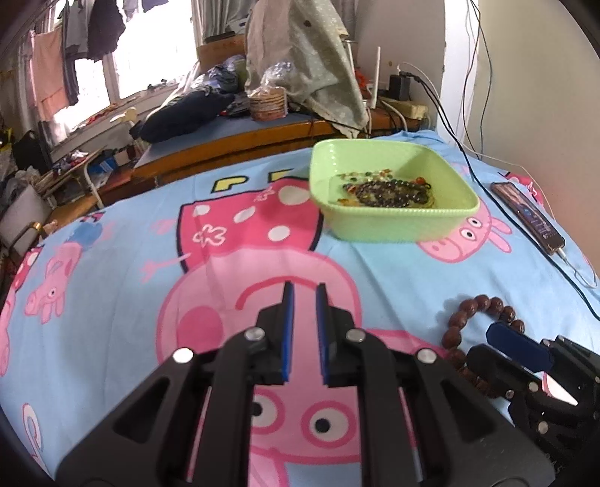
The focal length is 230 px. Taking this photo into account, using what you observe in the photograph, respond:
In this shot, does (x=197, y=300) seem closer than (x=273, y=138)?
Yes

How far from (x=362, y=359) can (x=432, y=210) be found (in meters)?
0.149

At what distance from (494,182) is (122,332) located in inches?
21.44

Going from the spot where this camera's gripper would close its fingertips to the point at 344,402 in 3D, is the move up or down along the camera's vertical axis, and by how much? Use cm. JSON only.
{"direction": "down", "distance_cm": 7.3}

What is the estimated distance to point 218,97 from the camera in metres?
0.488

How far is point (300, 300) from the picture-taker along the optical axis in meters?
0.179

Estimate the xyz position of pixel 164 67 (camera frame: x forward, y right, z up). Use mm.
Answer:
(1132, -1039, 1263)

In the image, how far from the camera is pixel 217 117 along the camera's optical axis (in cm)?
52.4

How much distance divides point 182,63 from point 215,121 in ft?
4.525

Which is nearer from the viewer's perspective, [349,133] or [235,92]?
[349,133]

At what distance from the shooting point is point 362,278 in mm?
191

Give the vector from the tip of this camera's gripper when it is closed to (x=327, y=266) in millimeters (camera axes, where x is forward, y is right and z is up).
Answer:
(72, 21, 8)

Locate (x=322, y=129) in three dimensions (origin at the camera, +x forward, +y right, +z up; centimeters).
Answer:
(43.0, 3.8, 21.6)

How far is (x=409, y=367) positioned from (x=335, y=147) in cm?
28.4

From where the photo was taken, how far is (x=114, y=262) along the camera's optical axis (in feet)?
0.713

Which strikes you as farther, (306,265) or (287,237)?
(287,237)

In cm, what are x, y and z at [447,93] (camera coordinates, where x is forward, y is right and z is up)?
(39.5, 34.7, 34.4)

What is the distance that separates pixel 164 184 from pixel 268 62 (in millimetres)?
438

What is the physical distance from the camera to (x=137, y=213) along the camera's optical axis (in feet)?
0.966

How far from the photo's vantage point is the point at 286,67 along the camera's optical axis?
39.4cm

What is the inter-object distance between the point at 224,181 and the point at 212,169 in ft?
0.334

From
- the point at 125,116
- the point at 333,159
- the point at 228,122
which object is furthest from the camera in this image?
the point at 125,116

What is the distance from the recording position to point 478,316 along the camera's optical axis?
148 mm

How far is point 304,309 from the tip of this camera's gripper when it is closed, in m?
0.048

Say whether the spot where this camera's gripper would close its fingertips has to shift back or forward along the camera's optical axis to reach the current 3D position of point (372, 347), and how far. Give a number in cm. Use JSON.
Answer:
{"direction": "back", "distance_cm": 6.0}

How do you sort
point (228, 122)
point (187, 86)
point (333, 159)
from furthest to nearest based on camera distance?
1. point (187, 86)
2. point (228, 122)
3. point (333, 159)

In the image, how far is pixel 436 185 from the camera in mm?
261
